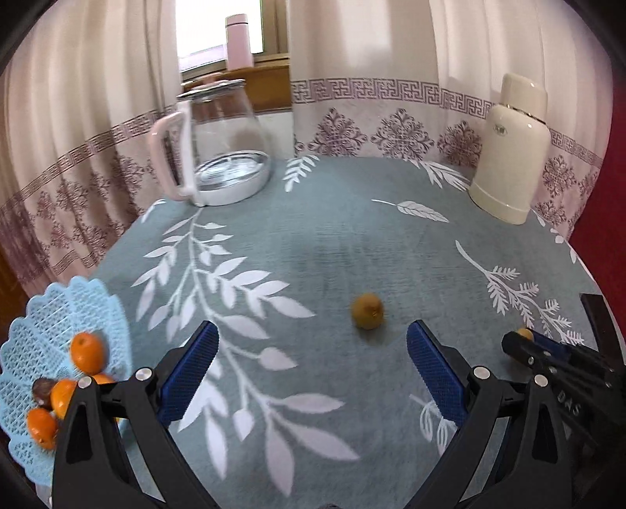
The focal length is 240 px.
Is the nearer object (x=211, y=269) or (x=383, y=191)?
(x=211, y=269)

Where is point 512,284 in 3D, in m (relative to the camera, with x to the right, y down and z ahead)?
(0.226, 0.032, 0.199)

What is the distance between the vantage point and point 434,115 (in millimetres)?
410

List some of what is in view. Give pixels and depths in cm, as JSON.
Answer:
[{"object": "loose fruit", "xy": [367, 311], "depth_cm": 17.6}]

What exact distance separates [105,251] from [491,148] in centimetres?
102.3

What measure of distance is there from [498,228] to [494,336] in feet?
0.663

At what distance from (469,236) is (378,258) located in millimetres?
138

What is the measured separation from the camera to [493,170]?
0.930 ft

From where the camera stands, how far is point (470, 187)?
0.360 meters

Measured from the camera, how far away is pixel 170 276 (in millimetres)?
234

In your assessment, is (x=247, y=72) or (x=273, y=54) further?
(x=273, y=54)

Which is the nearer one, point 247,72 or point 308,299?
point 308,299

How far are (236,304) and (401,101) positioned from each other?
508 mm

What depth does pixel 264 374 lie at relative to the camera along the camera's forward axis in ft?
0.526

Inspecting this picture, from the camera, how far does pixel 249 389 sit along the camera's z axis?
15.1 centimetres

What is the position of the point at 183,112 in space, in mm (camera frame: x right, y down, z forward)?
(-176, -199, 255)

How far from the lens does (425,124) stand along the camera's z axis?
43.1 centimetres

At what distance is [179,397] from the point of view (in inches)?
2.59
